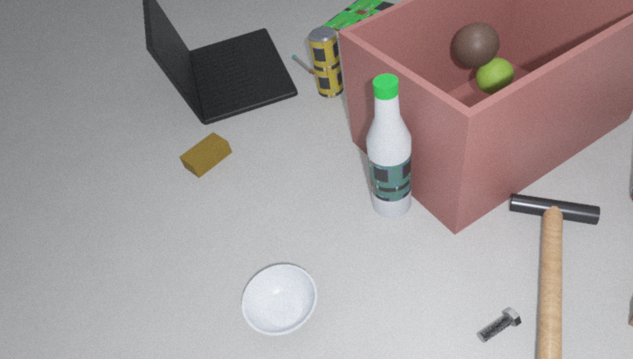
> What depth would a depth sensor at the camera report for the surface at (231, 53)? I need it in cm.
106.2 cm
> depth of the can near (326, 61)
I need it in cm.
83.6 cm
> the surface at (404, 1) vs the hammer near (552, 266), which is further away
the surface at (404, 1)
> ok so the surface at (65, 64) and the bolt near (500, 325), which one is further away from the camera in this shot
the surface at (65, 64)
